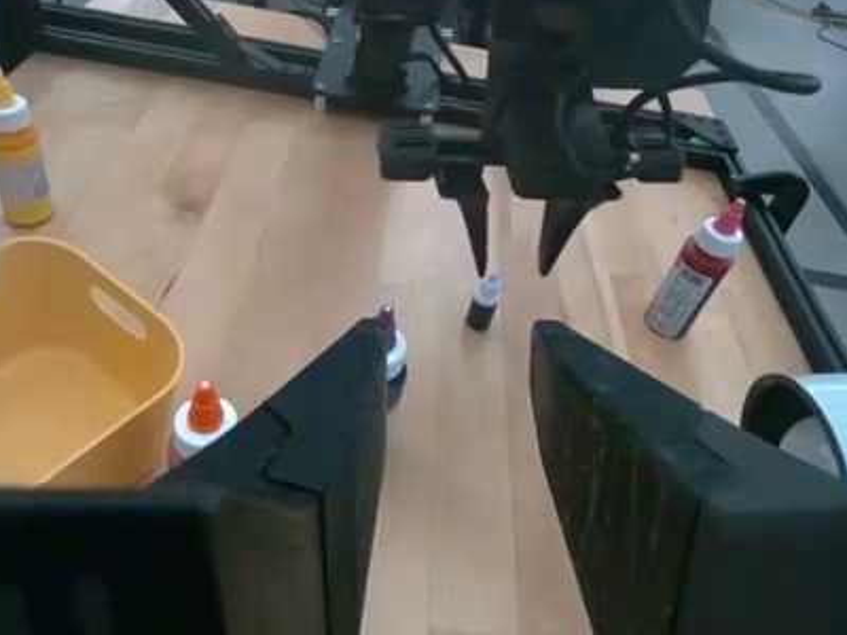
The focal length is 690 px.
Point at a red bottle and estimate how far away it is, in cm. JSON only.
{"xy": [697, 276], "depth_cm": 48.8}
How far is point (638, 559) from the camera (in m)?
0.069
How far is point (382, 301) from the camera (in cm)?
50.3
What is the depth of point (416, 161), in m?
0.400
